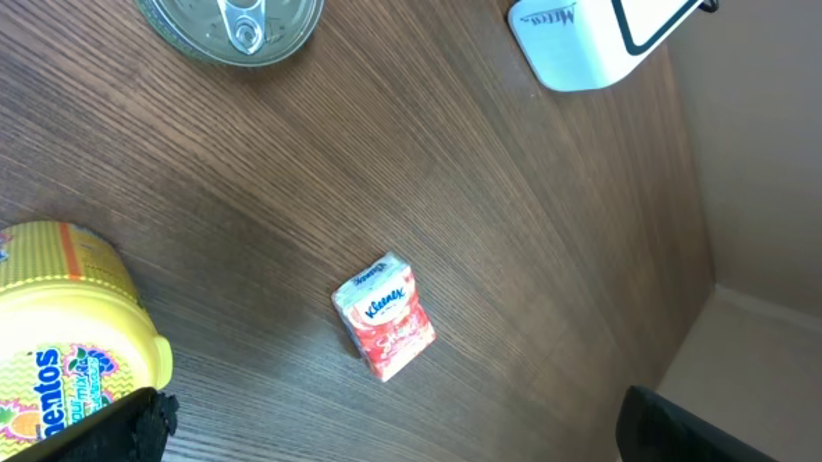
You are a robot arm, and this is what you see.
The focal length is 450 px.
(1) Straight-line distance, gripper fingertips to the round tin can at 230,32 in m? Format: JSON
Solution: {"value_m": 0.163}
